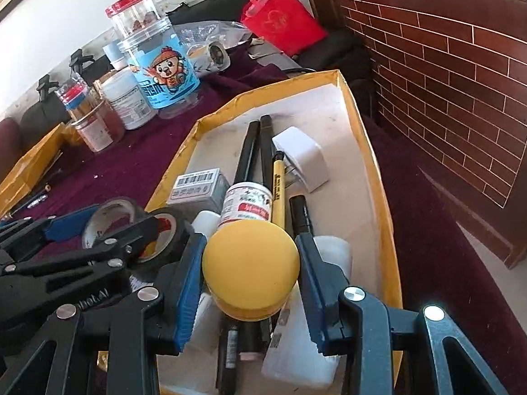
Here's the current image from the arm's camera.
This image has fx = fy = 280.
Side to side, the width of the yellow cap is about 1.5 in.
